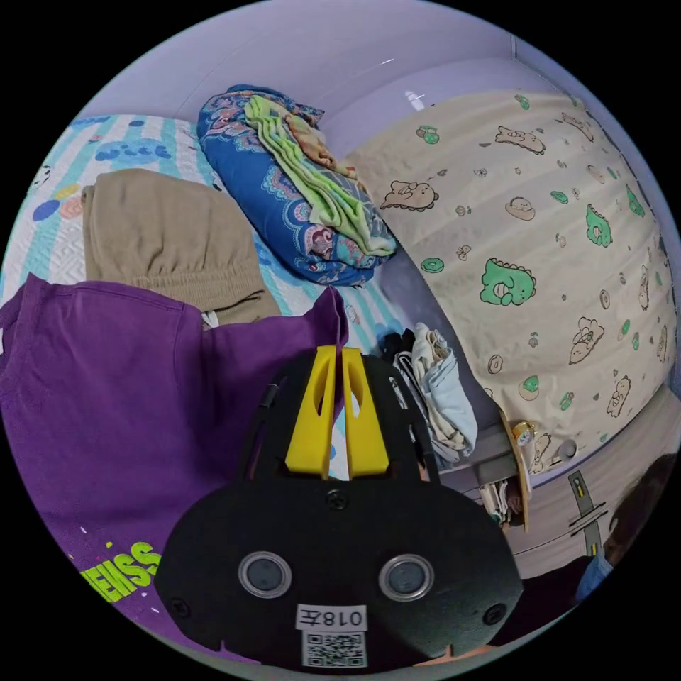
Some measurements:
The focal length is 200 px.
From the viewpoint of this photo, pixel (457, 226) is 55 cm away.
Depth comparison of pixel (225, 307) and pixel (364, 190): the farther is pixel (364, 190).
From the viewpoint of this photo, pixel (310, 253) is 38 cm away.
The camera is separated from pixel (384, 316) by 78 cm.
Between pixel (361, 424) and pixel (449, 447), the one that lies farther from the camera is pixel (449, 447).
